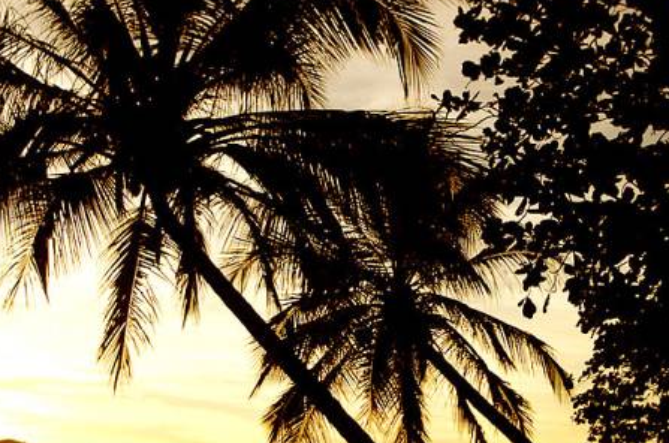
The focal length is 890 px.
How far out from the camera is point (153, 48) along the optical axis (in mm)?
9400

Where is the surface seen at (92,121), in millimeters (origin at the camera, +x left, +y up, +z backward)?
(2359, 965, -8907)

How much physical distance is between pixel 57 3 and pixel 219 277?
342 centimetres

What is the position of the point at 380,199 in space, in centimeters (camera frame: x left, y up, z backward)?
(-48, 22, -911)

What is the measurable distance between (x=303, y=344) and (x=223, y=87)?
624cm

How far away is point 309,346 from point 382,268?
1.78m

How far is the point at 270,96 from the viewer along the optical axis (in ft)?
32.3

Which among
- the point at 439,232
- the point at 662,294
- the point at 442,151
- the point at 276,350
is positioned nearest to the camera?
the point at 662,294

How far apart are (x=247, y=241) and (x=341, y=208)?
6.03 ft

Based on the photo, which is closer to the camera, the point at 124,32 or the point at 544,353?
the point at 124,32

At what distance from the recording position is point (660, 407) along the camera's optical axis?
12.7 meters

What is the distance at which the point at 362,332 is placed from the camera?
1527cm

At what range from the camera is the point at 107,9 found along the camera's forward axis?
29.0ft

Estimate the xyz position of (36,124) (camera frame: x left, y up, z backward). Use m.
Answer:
(2.84, 0.92, -8.77)

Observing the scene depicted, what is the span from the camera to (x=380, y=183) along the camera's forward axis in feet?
29.5

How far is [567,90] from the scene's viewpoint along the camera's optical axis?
597 cm

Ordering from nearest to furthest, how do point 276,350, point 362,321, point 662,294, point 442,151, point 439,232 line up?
point 662,294 < point 276,350 < point 442,151 < point 439,232 < point 362,321

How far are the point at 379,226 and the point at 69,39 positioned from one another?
381 centimetres

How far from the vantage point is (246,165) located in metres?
9.16

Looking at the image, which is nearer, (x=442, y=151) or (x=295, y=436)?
(x=442, y=151)

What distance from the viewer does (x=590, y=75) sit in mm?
5915

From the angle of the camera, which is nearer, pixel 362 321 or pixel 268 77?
pixel 268 77

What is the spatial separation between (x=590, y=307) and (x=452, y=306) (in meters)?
9.22
